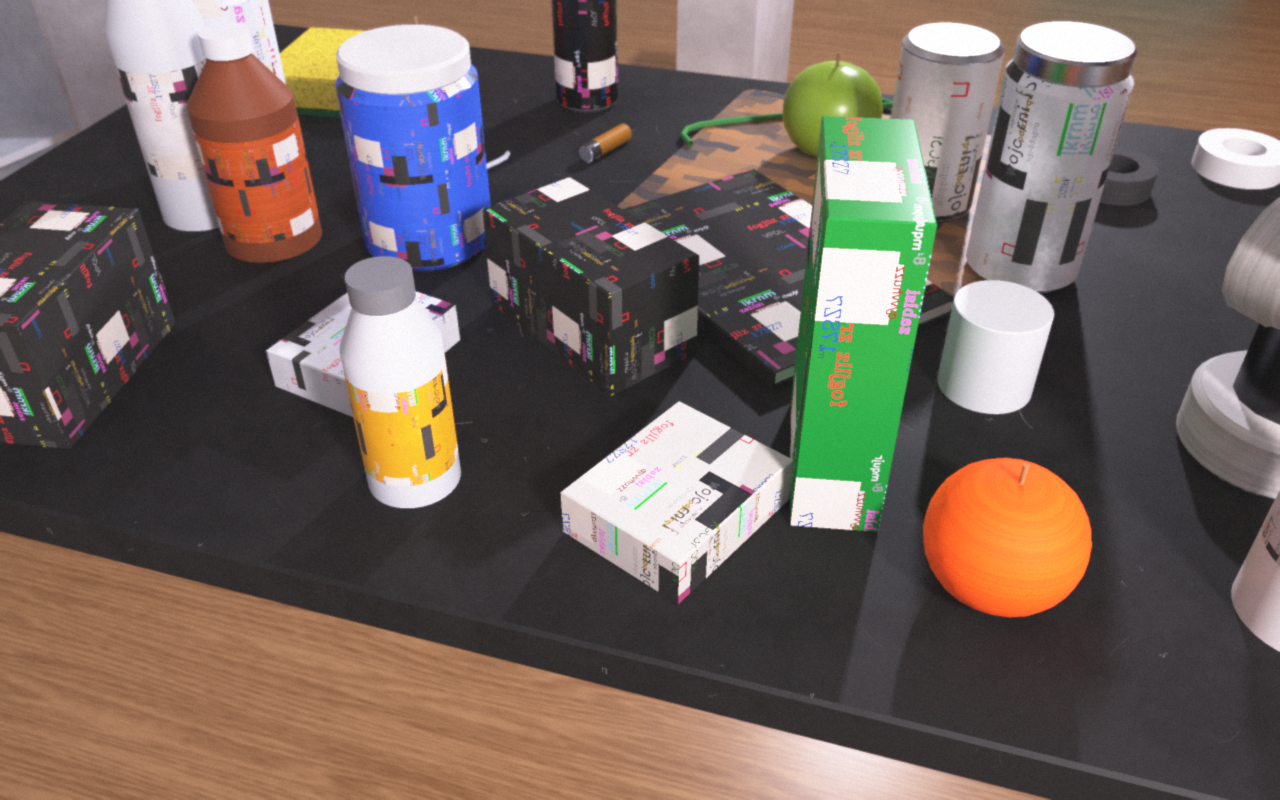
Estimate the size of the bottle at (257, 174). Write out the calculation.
Physical size ≈ 15.3 cm
Opposite edges: (220, 23), (279, 260)
Apparent size = sqrt((279 - 220)^2 + (260 - 23)^2) = 244 px
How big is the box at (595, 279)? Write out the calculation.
Physical size ≈ 14.7 cm
Opposite edges: (497, 204), (692, 354)
Apparent size = sqrt((692 - 497)^2 + (354 - 204)^2) = 246 px
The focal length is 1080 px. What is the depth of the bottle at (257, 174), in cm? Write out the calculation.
Distance = focal length * physical size / apparent size = 1080 * 15.3 / 244 = 67.7 cm
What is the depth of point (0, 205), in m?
0.798
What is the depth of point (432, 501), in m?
0.550
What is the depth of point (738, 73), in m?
1.977
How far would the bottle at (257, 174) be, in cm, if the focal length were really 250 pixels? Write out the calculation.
Distance = focal length * physical size / apparent size = 250 * 15.3 / 244 = 15.7 cm
